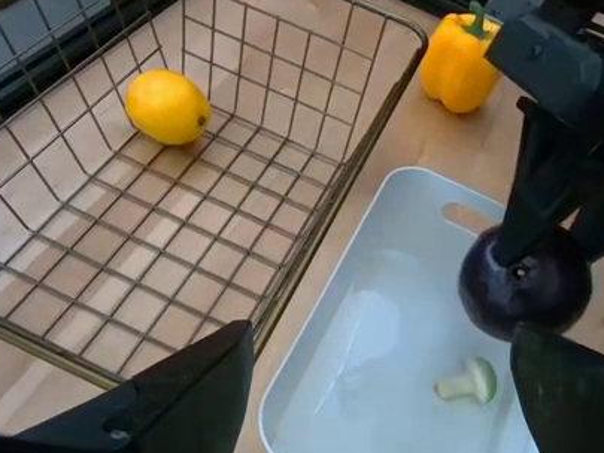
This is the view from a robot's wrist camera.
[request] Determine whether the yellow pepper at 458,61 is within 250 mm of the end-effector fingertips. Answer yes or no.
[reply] No.
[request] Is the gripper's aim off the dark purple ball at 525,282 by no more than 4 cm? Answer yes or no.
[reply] No.
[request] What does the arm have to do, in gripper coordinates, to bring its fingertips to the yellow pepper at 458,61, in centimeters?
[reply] Right 9.0 cm, up 7.4 cm and forward 35.4 cm.
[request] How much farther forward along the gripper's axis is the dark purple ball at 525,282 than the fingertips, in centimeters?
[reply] 13.4 cm.
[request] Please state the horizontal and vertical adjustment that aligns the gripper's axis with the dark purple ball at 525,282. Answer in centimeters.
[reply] Right 8.5 cm and down 4.1 cm.
